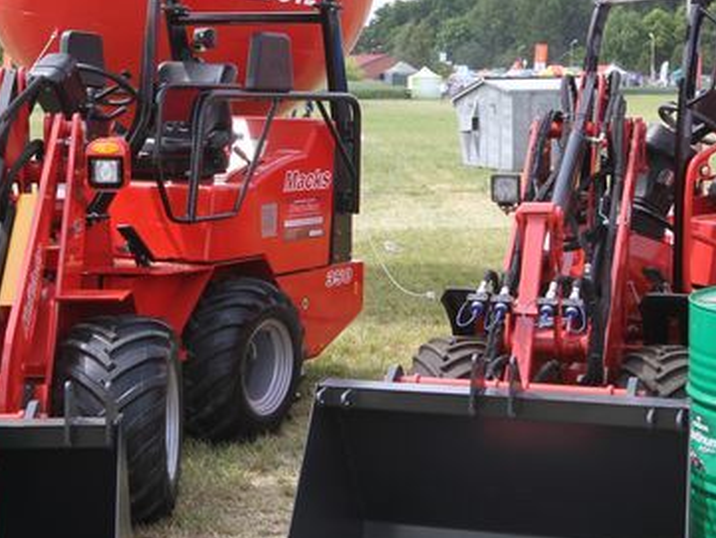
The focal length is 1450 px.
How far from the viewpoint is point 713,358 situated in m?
4.79

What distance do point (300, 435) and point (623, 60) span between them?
7.91ft

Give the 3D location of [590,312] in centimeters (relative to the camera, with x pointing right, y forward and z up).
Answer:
(91, 569, -17)

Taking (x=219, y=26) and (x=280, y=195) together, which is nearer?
(x=280, y=195)

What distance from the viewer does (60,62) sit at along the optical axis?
5745 millimetres

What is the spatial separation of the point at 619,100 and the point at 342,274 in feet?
7.24

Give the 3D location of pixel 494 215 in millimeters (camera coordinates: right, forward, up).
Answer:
(1610, 17048, 630)

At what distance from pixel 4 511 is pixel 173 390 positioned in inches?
52.7

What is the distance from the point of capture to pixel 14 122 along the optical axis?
5.50 meters

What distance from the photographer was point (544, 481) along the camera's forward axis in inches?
188

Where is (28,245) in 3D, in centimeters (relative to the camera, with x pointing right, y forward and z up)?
(-117, 516, 8)

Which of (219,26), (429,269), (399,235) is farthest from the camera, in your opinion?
(399,235)

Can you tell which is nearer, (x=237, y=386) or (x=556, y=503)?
(x=556, y=503)

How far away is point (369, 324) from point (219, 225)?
10.8 feet

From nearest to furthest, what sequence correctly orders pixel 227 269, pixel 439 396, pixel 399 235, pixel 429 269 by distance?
pixel 439 396 < pixel 227 269 < pixel 429 269 < pixel 399 235

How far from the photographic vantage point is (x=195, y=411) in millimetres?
6421

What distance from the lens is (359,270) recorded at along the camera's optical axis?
8008 mm

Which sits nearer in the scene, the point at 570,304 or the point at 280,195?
the point at 570,304

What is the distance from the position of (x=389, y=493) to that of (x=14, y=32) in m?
5.47

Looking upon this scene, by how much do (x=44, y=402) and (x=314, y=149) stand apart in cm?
265

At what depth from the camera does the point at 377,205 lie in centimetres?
1805

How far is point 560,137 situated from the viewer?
6.16 meters

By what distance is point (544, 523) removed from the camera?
4.84m
